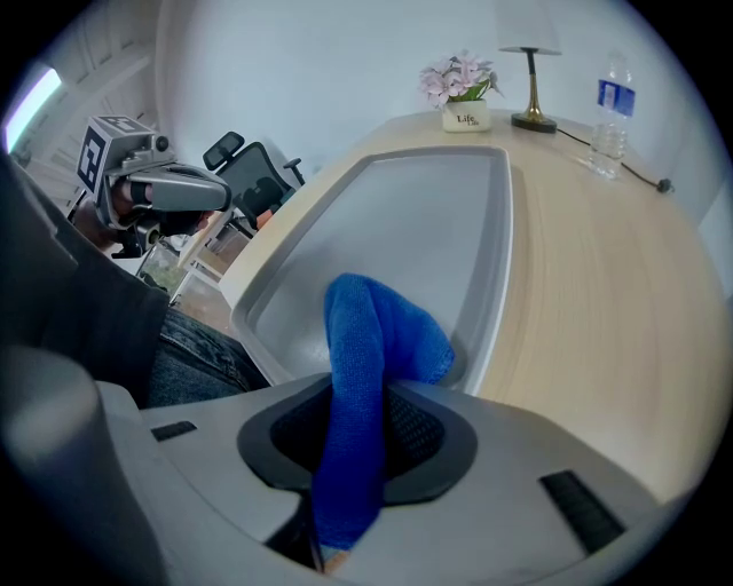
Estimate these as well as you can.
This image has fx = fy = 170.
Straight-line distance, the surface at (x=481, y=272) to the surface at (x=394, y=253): eight centimetres.
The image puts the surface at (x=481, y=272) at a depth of twelve centimetres.
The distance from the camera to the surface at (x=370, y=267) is seventeen centimetres.
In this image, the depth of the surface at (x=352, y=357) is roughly nine centimetres.
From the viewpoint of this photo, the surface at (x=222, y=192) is twelve centimetres away.
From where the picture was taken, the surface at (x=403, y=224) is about eighteen centimetres away.
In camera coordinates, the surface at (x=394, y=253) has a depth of sixteen centimetres.
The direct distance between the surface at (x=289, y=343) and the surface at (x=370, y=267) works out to eleven centimetres.
